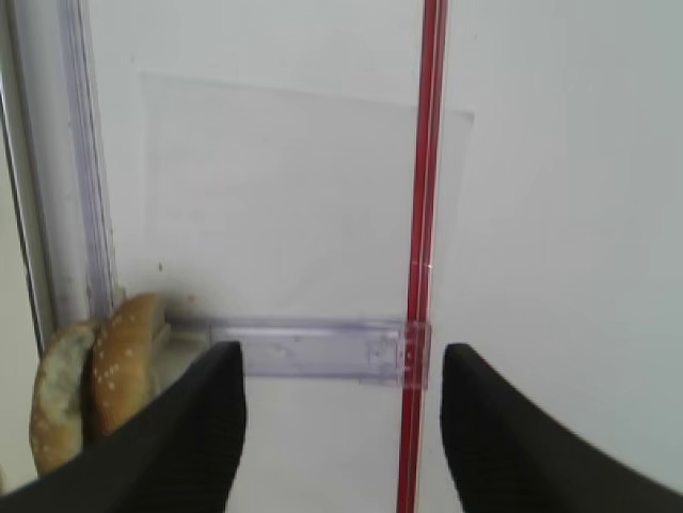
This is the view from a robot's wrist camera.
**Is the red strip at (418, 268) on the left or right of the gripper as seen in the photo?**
Should be right.

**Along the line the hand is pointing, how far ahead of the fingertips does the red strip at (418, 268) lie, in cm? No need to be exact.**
The red strip at (418, 268) is 14 centimeters ahead.

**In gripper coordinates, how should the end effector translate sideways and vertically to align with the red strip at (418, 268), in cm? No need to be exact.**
You'd move 4 centimeters to the right and 4 centimeters down.

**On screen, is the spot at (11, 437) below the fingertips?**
Yes.

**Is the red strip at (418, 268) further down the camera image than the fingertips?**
No.

